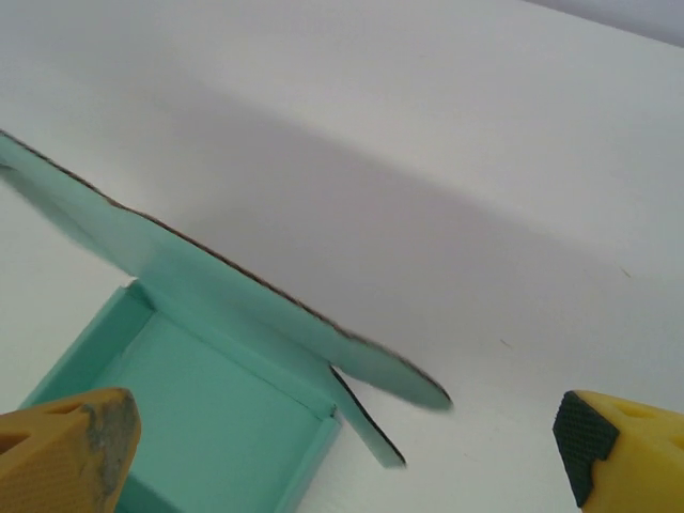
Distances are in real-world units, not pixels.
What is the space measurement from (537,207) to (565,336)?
94 millimetres

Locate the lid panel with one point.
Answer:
[214,273]

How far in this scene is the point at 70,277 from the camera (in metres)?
0.299

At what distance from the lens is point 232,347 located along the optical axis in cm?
26.9

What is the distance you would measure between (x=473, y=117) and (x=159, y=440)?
1.070ft

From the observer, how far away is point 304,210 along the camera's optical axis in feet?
1.023

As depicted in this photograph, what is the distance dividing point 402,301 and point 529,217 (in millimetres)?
114

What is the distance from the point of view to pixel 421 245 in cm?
29.7

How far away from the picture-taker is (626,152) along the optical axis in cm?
32.0

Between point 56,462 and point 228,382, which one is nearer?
point 56,462

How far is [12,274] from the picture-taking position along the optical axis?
0.302 meters

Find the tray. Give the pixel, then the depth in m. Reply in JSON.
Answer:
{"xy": [203, 417], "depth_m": 0.257}

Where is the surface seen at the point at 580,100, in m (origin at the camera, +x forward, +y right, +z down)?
(0.341, 0.195, -0.128)

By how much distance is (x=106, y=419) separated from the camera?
0.276ft

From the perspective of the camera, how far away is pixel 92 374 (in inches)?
10.45

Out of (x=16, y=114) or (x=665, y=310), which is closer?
(x=665, y=310)

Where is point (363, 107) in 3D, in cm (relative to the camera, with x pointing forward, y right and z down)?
(34.8, 1.6, -12.4)

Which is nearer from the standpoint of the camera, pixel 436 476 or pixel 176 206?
pixel 436 476

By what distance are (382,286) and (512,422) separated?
0.377ft
